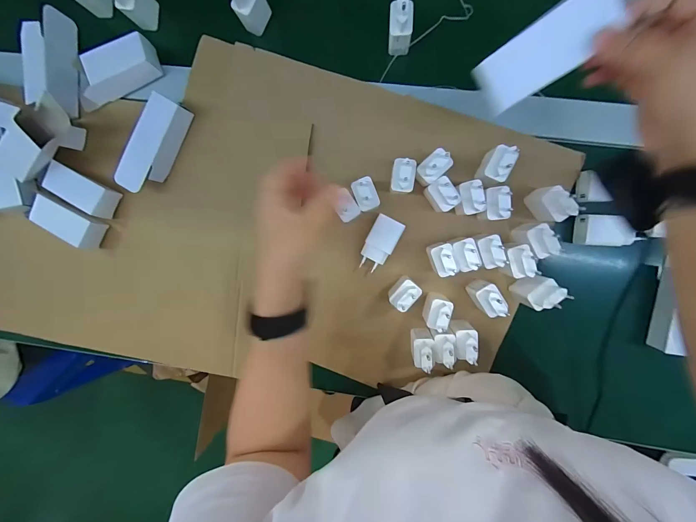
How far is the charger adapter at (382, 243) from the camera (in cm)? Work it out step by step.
Edges: (397, 221), (370, 272)
True span: about 8.1 cm
Span in pixels = sqrt((397 - 370)^2 + (272 - 221)^2) = 58 px
Focal length: about 300 px
Distance from the camera = focal length * true span / span in pixels = 300 * 8.1 / 58 = 41.9 cm
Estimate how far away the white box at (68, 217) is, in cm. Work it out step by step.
Edges: (31, 206), (102, 241)
True span: about 11.6 cm
Span in pixels = sqrt((102 - 31)^2 + (241 - 206)^2) = 79 px
Distance from the camera = focal length * true span / span in pixels = 300 * 11.6 / 79 = 44.1 cm
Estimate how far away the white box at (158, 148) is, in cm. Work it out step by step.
Edges: (174, 102), (131, 192)
True span: about 14.0 cm
Span in pixels = sqrt((174 - 131)^2 + (192 - 102)^2) = 100 px
Distance from the camera = focal length * true span / span in pixels = 300 * 14.0 / 100 = 42.0 cm
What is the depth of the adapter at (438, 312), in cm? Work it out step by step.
Edges: (441, 294), (431, 329)
True span: about 4.9 cm
Span in pixels = sqrt((441 - 431)^2 + (329 - 294)^2) = 36 px
Distance from the camera = focal length * true span / span in pixels = 300 * 4.9 / 36 = 40.8 cm
